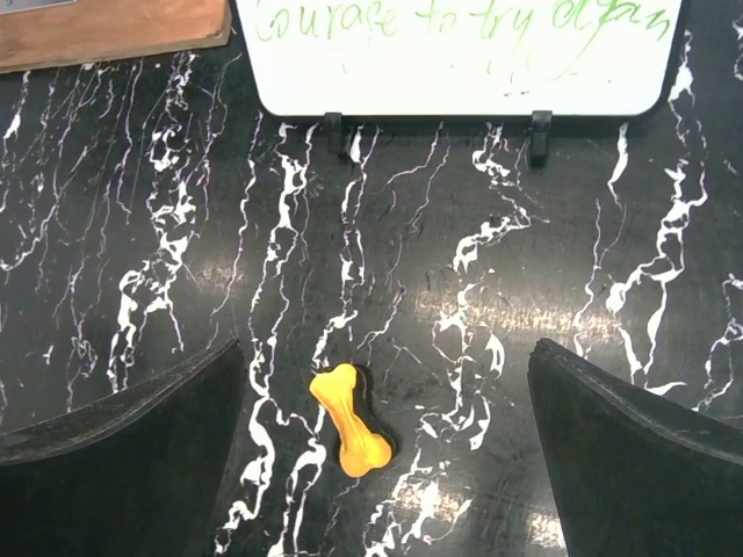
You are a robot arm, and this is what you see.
> Forward gap along the tool axis between gripper tips and the whiteboard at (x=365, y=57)?
Approx. 27.0 centimetres
> If the gripper moves 2 centimetres in the direction it points, is it still short of the yellow eraser, or not? Yes or no?
Yes
> State the lateral offset of the whiteboard with respect to the gripper tips.
Left by 0.8 centimetres
